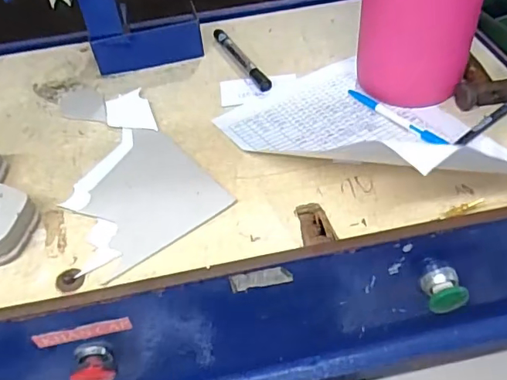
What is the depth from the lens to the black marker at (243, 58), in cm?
63.6
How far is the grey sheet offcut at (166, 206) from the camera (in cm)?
49.1
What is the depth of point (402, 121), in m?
0.539
